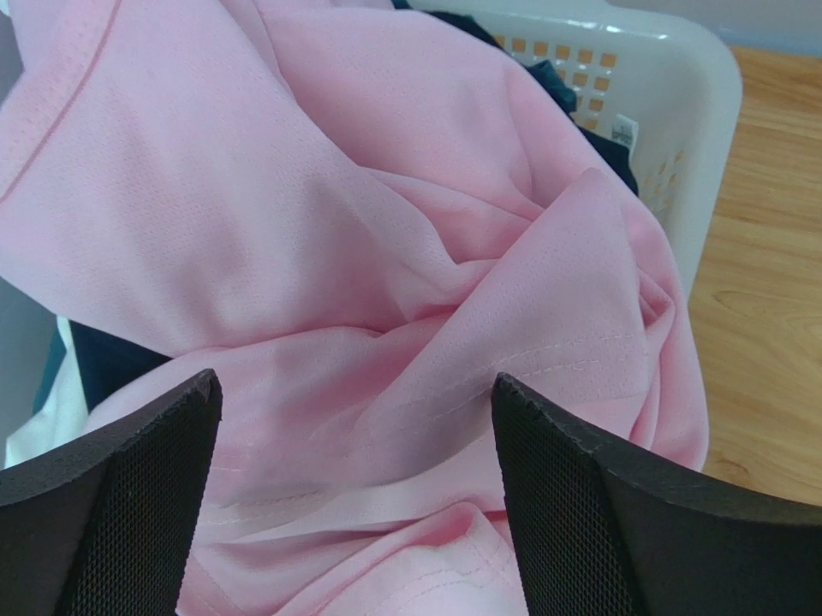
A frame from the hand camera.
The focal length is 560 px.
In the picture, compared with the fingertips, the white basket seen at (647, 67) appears higher.
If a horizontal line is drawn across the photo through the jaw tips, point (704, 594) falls below it.
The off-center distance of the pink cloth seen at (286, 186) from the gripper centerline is 0.019 m to the left.
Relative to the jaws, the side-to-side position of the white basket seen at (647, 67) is 0.126 m to the right.
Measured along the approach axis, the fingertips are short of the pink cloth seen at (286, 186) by 0.041 m.
